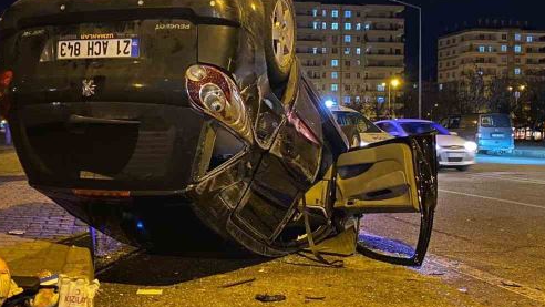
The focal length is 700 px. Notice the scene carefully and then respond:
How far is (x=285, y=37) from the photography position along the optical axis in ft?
17.3

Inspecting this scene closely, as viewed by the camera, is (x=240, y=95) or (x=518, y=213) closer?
(x=240, y=95)

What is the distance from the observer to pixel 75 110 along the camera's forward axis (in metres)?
4.60

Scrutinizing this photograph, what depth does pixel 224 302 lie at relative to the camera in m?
5.44

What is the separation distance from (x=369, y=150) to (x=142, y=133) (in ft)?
8.74

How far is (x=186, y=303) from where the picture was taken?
17.7 feet

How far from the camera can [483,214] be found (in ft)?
34.0

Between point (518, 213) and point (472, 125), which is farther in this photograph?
point (472, 125)

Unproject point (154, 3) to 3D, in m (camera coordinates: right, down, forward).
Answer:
(-0.78, -0.98, 4.57)

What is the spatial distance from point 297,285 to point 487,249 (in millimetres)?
2687

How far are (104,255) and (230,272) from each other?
5.04 feet

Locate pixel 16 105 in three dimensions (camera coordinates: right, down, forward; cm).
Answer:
(-181, -34, 484)

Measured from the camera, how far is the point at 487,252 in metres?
7.50

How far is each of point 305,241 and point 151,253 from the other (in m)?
1.45

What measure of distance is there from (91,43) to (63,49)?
0.21 meters

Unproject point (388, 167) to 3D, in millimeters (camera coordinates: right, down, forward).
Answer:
(1050, 132, 6409)

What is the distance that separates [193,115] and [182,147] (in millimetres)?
226

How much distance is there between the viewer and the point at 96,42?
466 centimetres

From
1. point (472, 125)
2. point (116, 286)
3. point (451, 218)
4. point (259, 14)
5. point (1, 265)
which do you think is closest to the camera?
point (1, 265)

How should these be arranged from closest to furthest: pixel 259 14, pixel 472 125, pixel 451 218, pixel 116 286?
pixel 259 14
pixel 116 286
pixel 451 218
pixel 472 125

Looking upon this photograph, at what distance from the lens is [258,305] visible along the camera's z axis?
5.31 meters

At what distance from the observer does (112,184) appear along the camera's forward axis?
475 centimetres

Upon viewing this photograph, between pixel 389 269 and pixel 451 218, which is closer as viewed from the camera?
pixel 389 269
